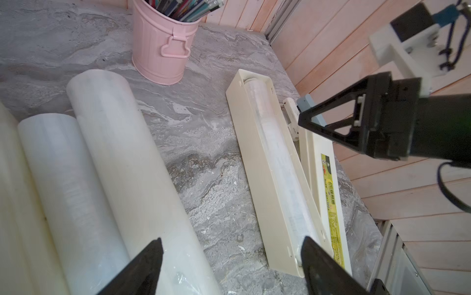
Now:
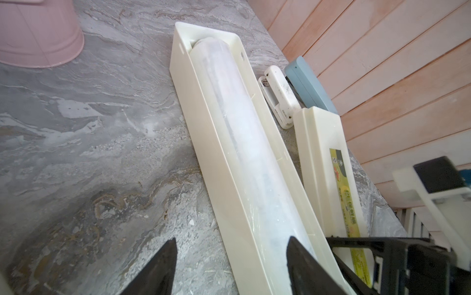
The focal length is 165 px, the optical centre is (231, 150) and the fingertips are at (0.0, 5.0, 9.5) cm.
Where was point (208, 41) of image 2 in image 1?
[254, 80]
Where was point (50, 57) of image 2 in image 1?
[171, 80]
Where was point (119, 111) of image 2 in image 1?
[199, 113]
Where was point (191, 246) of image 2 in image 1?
[234, 195]
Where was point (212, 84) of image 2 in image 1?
[256, 105]
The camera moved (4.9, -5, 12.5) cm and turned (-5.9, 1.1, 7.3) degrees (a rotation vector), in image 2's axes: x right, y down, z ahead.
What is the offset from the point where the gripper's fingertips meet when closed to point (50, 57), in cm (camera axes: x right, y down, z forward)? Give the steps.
In image 1: (171, 80)
Lens distortion: small
Corrected for the turn = (171, 80) rotated by (5.9, -1.1, -7.3) degrees = (154, 67)
Parallax in x = 154 − 50 = 104 px
Pixels from centre = 154 − 231 = -77 px
Depth = (focal length × move right − pixels from centre × move ahead) ÷ parallax = (165 × 4.9 − (-77) × 12.5) ÷ 104 = (808.5 − (-962.5)) ÷ 104 = 1771 ÷ 104 = 17.0 cm
Right of the camera ≈ -18.6 cm
Down from the camera ≈ -9.1 cm
Offset = (right, down, depth) − fingertips = (-18.6, -9.1, 17.0) − (0.0, 5.0, 9.5) = (-18.6, -14.1, 7.5) cm
If I closed now, would that point be between the fingertips? no
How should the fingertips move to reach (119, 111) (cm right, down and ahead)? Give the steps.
In image 1: (199, 113)
Lens distortion: small
Corrected for the turn = (199, 113) rotated by (5.9, -1.1, -7.3) degrees = (189, 99)
Parallax in x = 189 − 119 = 70 px
Pixels from centre = 189 − 231 = -42 px
Depth = (focal length × move right − pixels from centre × move ahead) ÷ parallax = (165 × 4.9 − (-42) × 12.5) ÷ 70 = (808.5 − (-525)) ÷ 70 = 1333.5 ÷ 70 = 19.1 cm
Right of the camera ≈ -13.0 cm
Down from the camera ≈ -4.2 cm
Offset = (right, down, depth) − fingertips = (-13.0, -4.2, 19.1) − (0.0, 5.0, 9.5) = (-13.0, -9.2, 9.6) cm
If I closed now, would that point be between the fingertips? no
